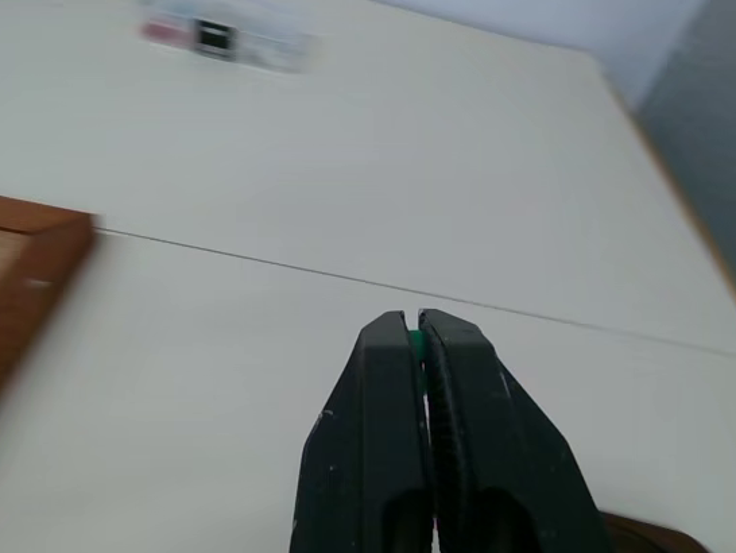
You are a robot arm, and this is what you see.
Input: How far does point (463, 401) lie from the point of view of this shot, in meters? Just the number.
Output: 0.068
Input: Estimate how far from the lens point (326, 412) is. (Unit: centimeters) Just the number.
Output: 7.0
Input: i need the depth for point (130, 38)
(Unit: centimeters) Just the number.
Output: 39.0
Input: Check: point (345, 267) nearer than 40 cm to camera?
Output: Yep
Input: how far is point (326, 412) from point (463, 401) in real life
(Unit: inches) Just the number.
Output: 0.7
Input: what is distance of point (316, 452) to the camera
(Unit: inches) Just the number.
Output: 2.5
